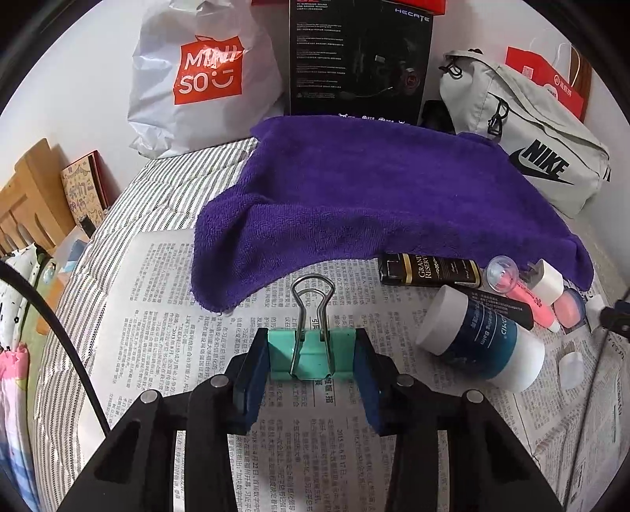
Input: Looking at this photo, would you say the green binder clip at (311, 355) is nearer to the camera than the newspaper at (165, 315)? True or false?
Output: true
Input: Which object has the greater depth, the blue-and-white jar at (480, 347) or the black tube at (429, 270)?
Output: the black tube
Input: What's the z-distance of the purple towel at (374, 197) from the camera?
Output: approximately 19.8 cm
Input: Does the camera see the spot at (477, 286) at a greater distance than the spot at (278, 74)? True or false?
Output: false
